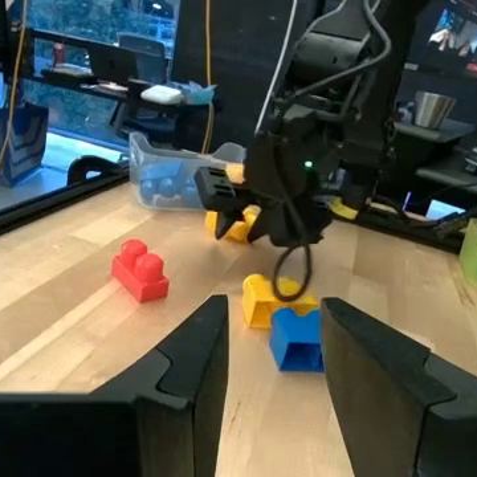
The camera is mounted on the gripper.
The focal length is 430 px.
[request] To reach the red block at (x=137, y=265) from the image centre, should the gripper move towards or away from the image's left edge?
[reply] Towards.
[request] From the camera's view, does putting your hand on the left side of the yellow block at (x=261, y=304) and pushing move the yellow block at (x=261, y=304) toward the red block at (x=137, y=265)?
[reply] No.
